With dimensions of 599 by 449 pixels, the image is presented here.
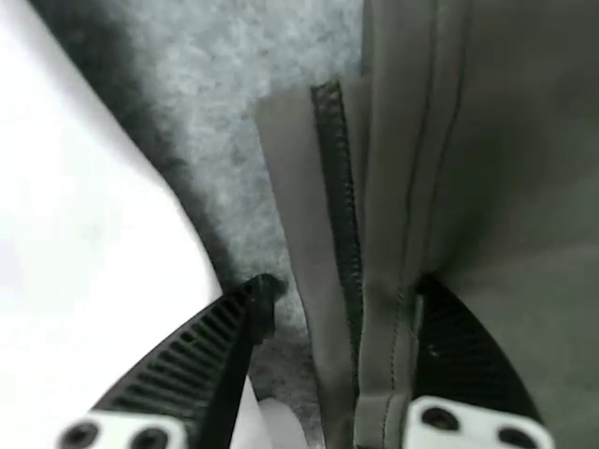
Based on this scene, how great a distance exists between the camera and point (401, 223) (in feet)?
0.362

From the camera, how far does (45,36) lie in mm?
68

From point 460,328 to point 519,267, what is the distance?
0.036 metres

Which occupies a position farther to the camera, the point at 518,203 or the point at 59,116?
the point at 518,203

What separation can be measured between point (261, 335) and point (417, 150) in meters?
0.063

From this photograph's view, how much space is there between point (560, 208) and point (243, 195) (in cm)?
8.2

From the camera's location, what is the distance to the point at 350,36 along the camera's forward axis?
0.090 m

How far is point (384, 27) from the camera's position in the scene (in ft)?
0.287

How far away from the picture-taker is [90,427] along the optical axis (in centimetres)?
7.4

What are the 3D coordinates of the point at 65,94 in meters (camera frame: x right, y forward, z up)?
(-0.037, 0.072, 0.021)

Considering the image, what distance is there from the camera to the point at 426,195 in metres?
0.107

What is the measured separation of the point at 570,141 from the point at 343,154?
55 millimetres

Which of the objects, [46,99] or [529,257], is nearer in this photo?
[46,99]

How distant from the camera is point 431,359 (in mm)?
89

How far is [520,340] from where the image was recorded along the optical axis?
0.132 metres

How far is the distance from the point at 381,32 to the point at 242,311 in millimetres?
72

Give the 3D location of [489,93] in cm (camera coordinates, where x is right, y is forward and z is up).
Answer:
(4.6, 9.7, 2.9)

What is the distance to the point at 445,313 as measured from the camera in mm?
104

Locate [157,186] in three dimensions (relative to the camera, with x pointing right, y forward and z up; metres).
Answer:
(-0.027, 0.087, 0.007)

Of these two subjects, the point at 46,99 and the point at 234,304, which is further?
the point at 234,304

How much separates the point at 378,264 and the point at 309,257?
19 millimetres
